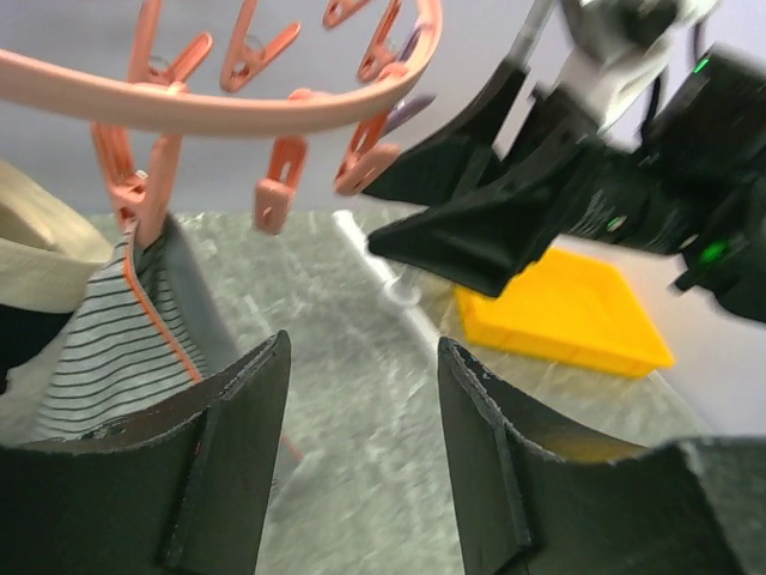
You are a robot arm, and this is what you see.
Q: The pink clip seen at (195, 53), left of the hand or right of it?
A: Left
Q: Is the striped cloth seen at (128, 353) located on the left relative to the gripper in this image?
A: Yes
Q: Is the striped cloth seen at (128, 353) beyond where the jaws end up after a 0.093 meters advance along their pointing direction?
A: No
